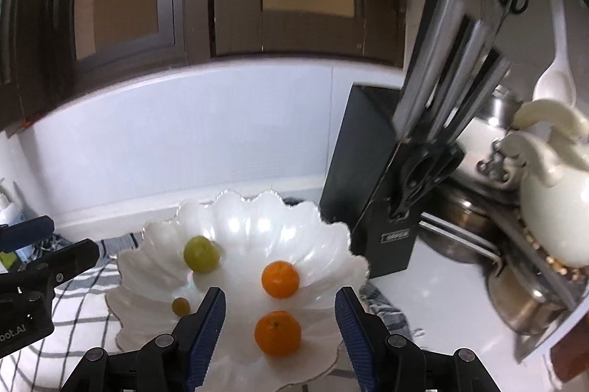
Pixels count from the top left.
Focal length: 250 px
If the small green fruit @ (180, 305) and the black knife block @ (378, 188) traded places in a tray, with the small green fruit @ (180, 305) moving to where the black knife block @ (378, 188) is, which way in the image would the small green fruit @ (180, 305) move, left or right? right
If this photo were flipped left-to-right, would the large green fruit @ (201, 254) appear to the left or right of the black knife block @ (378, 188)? right
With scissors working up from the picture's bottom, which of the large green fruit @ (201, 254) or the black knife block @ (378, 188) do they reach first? the large green fruit
